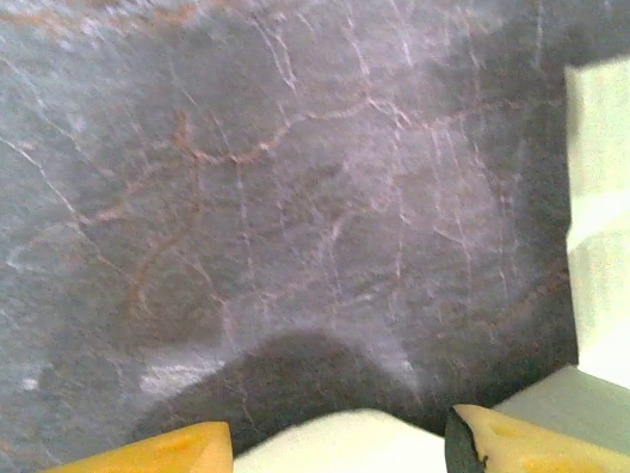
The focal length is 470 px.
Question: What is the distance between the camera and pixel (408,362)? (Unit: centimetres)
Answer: I'd say 12.6cm.

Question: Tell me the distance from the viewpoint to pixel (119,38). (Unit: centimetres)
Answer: Its depth is about 8.6cm.

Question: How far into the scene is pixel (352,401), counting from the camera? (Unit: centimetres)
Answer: Around 12.7cm.

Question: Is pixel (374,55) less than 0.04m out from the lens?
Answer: no

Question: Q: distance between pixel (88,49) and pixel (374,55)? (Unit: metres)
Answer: My estimate is 0.054m.

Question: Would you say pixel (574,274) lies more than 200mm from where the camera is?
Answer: no

